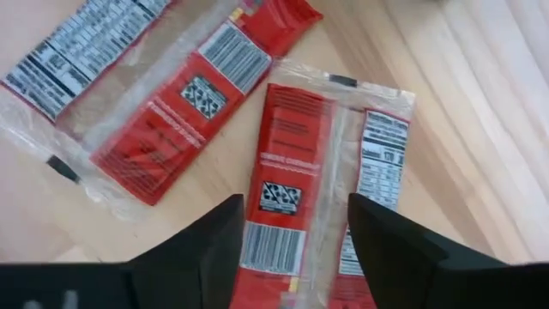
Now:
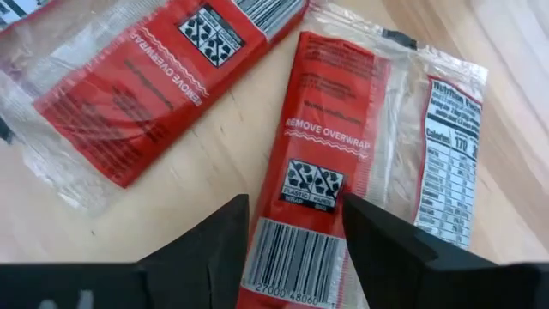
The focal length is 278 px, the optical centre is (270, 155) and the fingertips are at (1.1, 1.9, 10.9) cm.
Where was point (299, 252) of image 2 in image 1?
[273, 241]
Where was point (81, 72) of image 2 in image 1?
[118, 134]
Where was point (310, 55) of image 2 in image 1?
[275, 103]
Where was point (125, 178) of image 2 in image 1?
[152, 199]
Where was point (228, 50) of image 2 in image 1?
[216, 106]
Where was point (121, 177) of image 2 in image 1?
[149, 199]
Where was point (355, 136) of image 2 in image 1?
[309, 161]
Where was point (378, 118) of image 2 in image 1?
[326, 146]
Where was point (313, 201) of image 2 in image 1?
[281, 208]
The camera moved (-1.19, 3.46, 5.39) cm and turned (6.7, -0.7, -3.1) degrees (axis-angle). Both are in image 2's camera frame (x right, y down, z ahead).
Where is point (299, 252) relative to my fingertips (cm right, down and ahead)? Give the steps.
In image 1: (273, 241)
Lens distortion: small
With the camera's turn undone = (273, 241) rotated by (-6.7, 0.7, 3.1) degrees = (271, 278)
Disparity in x = 271 - 299 = -28 px
Pixels from centre = 271 - 270 = 1 px
Depth = (focal length · move right - pixels from centre · move ahead) / disparity = (278 · (-1.19) - 1 · 5.39) / (-28) = (-330.82 - 5.39) / (-28) = -336.21 / (-28) = 12.0 cm
Right of the camera = (x - centre x) · depth / focal length = (299 - 270) · 12.0 / 278 = 1.3 cm
Down from the camera = (y - centre y) · depth / focal length = (252 - 155) · 12.0 / 278 = 4.2 cm
Offset = (right, down, depth) - fingertips = (1.3, 4.2, 12.0) - (1.1, 1.9, 10.9) = (0.2, 2.3, 1.1) cm
Is that point where the fingertips would close? no
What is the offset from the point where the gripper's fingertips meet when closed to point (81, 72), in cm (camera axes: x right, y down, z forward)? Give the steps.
In image 1: (118, 134)
Lens distortion: small
With the camera's turn undone = (118, 134) rotated by (-6.7, 0.7, 3.1) degrees = (123, 159)
Disparity in y = 159 - 72 = 87 px
Pixels from centre = 159 - 155 = 4 px
Depth = (focal length · move down - pixels from centre · move ahead) / disparity = (278 · 3.46 - 4 · 5.39) / 87 = (961.88 - 21.56) / 87 = 940.32 / 87 = 10.8 cm
Right of the camera = (x - centre x) · depth / focal length = (81 - 270) · 10.8 / 278 = -7.3 cm
Down from the camera = (y - centre y) · depth / focal length = (72 - 155) · 10.8 / 278 = -3.2 cm
Offset = (right, down, depth) - fingertips = (-7.3, -3.2, 10.8) - (1.1, 1.9, 10.9) = (-8.4, -5.1, -0.1) cm
Is that point where the fingertips would close? no
